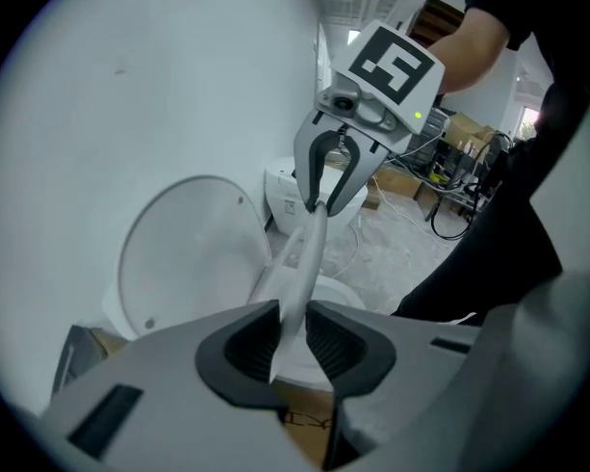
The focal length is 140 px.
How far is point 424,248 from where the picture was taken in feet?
3.603

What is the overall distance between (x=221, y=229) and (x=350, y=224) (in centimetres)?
119.1

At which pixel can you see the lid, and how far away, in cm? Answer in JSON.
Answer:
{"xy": [188, 263], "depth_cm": 20.4}

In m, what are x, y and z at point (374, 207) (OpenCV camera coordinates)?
(0.838, -0.295, 1.393)

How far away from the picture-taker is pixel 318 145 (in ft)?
0.492

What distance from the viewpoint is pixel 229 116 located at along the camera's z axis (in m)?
0.459

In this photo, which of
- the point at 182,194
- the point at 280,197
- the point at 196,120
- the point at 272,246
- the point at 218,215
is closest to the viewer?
the point at 182,194

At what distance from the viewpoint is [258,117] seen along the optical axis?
65.1 centimetres

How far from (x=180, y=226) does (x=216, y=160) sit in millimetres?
434

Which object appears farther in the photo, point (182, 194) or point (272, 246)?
point (272, 246)

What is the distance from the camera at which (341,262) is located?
3.328ft

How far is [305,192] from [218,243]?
0.679ft

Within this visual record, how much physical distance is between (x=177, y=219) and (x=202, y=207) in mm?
50

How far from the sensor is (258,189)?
2.901ft

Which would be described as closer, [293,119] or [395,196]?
[293,119]

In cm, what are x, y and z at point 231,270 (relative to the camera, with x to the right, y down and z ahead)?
(-14.9, 8.1, 32.0)

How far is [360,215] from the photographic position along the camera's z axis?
1355 millimetres

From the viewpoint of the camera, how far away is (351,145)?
0.136 metres
